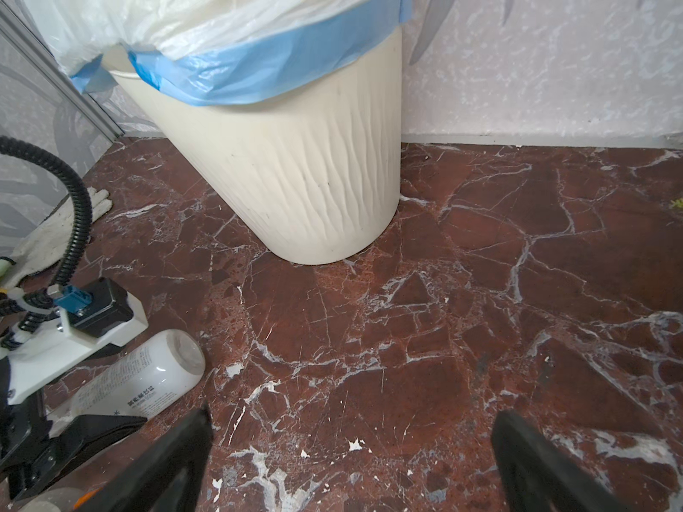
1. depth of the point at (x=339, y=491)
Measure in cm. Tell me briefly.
I'd estimate 25.3 centimetres.
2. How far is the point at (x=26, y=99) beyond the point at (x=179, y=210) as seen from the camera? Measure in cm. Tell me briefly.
About 9.4 centimetres further away.
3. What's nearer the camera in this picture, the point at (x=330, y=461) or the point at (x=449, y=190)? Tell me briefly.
The point at (x=330, y=461) is closest.
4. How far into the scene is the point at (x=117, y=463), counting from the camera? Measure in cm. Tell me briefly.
Approximately 31.1 centimetres.
